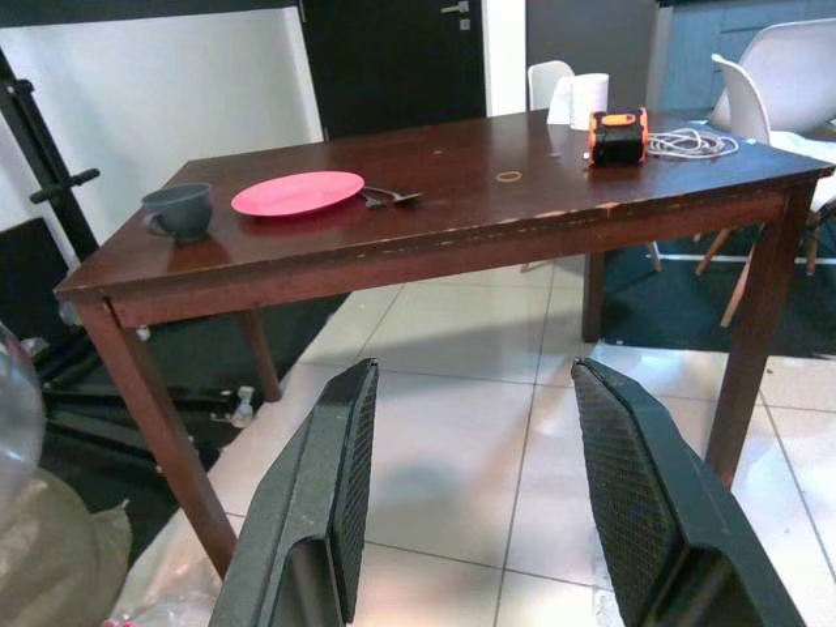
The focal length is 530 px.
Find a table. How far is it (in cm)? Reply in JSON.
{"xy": [523, 216], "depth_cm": 66.3}
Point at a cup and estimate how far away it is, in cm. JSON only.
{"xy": [180, 208], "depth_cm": 70.3}
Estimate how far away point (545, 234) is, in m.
0.672
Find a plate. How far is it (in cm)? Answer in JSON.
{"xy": [297, 195], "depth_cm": 86.2}
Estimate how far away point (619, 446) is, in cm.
8.5
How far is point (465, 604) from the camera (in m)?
0.931
